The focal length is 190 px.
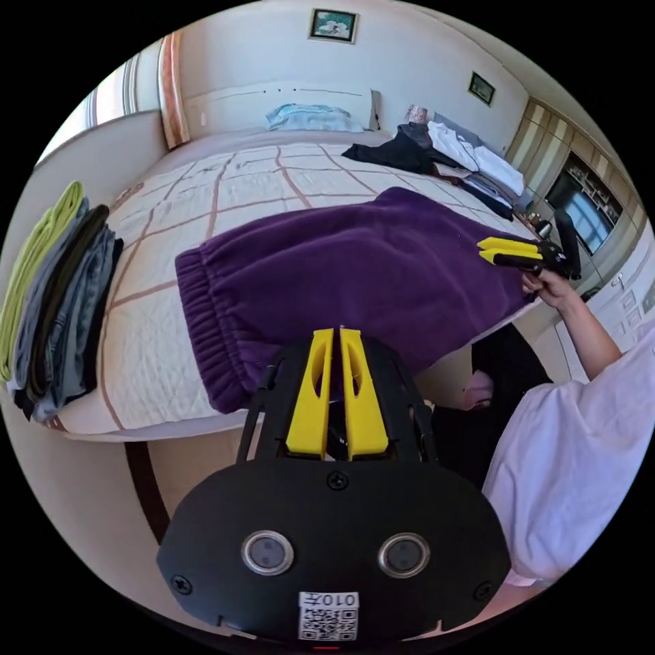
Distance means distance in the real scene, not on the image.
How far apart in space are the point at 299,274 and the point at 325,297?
3.7 cm

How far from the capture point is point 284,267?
0.193m

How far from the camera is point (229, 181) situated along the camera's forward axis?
15.39 inches

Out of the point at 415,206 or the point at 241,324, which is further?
the point at 415,206

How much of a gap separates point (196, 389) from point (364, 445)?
0.219m

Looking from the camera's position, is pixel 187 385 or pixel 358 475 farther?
pixel 187 385

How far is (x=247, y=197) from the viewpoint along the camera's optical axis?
0.348 metres

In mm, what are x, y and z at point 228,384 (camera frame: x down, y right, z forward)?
(45, -88, 153)

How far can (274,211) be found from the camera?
1.047ft

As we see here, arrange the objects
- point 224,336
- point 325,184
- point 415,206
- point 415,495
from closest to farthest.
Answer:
point 415,495 → point 224,336 → point 415,206 → point 325,184

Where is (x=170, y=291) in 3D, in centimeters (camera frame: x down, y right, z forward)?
(-5.9, -22.4, 21.3)

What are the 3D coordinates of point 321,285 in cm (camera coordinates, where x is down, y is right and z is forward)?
(-5.1, -0.7, 19.9)

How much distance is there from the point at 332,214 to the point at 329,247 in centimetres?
7.6

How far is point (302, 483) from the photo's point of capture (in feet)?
0.150

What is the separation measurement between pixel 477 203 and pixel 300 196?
2.590 feet

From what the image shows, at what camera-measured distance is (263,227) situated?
21.3 cm

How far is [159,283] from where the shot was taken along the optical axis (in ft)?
0.711

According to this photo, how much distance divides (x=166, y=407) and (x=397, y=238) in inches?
15.75

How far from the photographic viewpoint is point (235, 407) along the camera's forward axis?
0.152 m

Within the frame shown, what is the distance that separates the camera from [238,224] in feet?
0.966

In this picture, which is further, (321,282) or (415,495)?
(321,282)

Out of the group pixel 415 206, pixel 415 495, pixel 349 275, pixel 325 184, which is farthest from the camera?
pixel 325 184

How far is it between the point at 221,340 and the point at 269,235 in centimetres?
13.4
